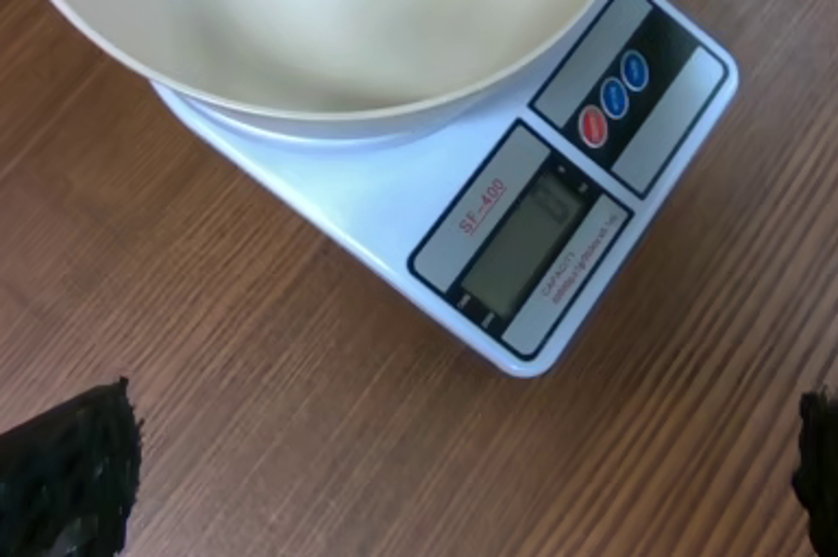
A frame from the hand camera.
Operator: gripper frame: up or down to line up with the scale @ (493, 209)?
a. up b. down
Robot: b
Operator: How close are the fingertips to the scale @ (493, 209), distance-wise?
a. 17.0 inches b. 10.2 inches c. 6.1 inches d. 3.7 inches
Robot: c
